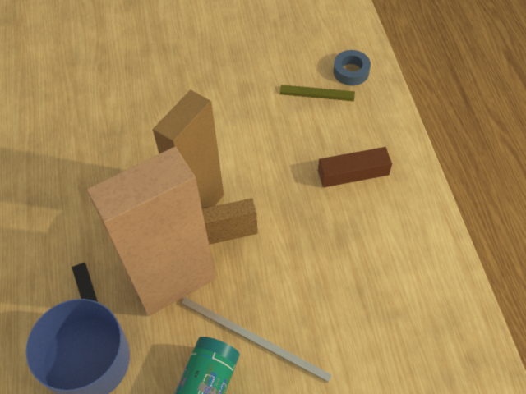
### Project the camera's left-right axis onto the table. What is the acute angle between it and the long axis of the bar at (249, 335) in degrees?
29°

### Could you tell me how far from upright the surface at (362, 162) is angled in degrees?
90°

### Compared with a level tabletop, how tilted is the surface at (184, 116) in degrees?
0°

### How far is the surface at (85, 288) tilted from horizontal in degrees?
0°

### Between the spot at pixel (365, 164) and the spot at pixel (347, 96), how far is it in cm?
14.1 cm

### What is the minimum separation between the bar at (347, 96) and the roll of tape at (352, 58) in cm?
1.6 cm

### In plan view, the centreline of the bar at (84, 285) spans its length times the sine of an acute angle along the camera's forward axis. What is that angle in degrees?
67°

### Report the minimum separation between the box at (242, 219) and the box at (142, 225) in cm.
1.0 cm

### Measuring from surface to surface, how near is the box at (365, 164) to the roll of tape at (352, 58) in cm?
13.8 cm

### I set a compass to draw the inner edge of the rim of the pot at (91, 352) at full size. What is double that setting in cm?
10.4 cm

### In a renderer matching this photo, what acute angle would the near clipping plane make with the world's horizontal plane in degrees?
31°

